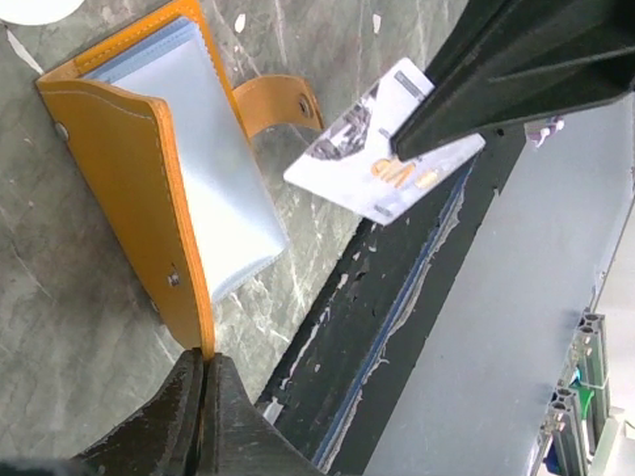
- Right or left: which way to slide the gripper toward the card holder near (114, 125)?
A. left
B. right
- A. left
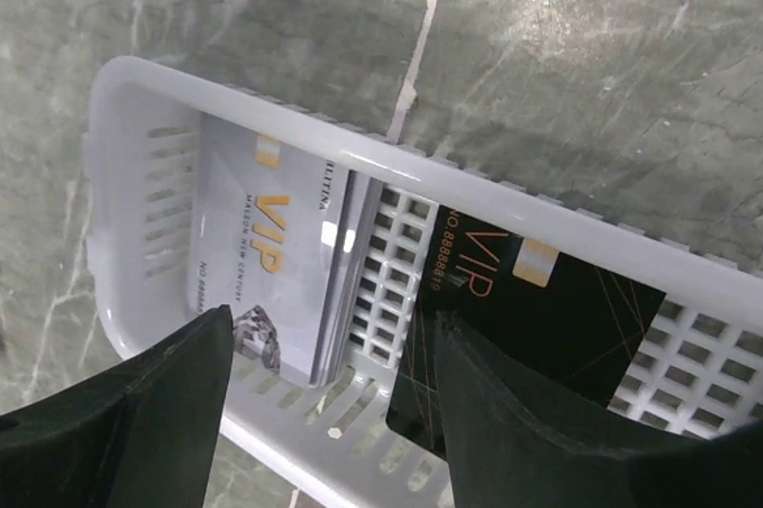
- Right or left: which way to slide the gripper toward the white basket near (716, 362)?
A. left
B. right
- B. right
